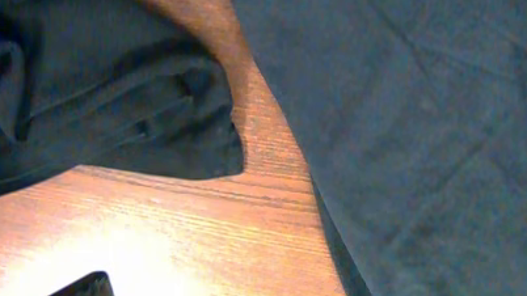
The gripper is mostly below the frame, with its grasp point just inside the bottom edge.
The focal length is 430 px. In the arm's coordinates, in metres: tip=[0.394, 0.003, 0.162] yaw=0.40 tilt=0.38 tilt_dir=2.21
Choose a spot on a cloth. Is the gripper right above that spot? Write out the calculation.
Cloth: pixel (497, 45)
Going straight down, the gripper lands at: (349, 174)
Error right in the picture ≈ 0.085 m
Error up in the picture ≈ 0.078 m
Picture right, in the arm's axes = (cos(yaw), sin(yaw)) = (cos(0.40), sin(0.40)) = (0.921, 0.389)
Picture up, in the arm's axes = (-sin(yaw), cos(yaw)) = (-0.389, 0.921)
Move = error right × picture right + error up × picture up = 0.085 × (0.921, 0.389) + 0.078 × (-0.389, 0.921) = (0.048, 0.105) m
Target = tip + move = (0.394, 0.003) + (0.048, 0.105) = (0.442, 0.108) m
Distance to move = √(0.048² + 0.105²) = 0.115 m
Lined up (within 0.02 m)? 0.115 ≥ 0.02, so no
